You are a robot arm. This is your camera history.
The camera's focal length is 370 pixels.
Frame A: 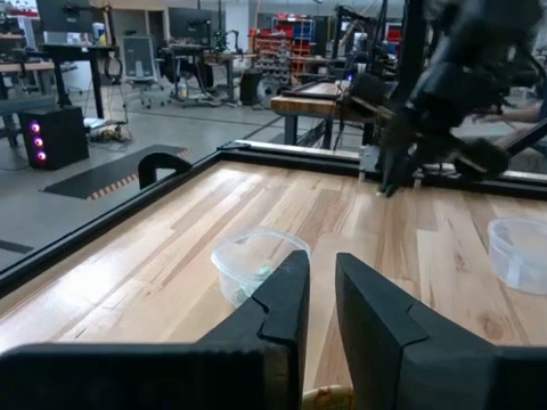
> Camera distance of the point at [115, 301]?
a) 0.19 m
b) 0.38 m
b)
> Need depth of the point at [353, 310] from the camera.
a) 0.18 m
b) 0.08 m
b)
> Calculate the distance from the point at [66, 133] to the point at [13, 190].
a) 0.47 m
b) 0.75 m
b)
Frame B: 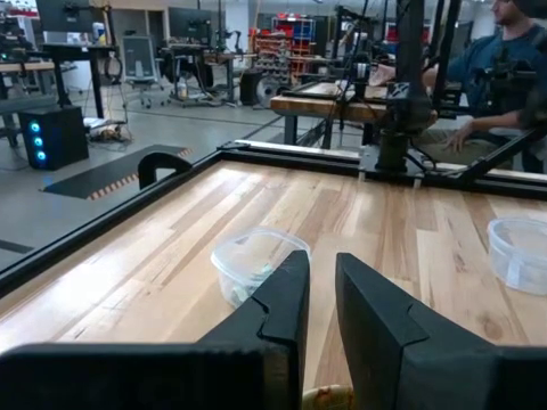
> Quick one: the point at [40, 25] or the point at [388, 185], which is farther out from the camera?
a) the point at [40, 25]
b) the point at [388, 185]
a)
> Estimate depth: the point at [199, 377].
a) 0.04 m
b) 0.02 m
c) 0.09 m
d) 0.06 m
a)
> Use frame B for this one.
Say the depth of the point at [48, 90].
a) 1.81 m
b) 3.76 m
b)
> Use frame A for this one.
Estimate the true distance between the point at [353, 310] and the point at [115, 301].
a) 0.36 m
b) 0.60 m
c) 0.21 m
a)
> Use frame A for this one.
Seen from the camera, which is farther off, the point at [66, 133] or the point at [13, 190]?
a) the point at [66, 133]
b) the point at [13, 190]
a)
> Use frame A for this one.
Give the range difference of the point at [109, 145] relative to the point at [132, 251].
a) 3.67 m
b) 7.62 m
a)
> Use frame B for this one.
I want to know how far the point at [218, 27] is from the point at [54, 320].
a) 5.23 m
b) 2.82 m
a)
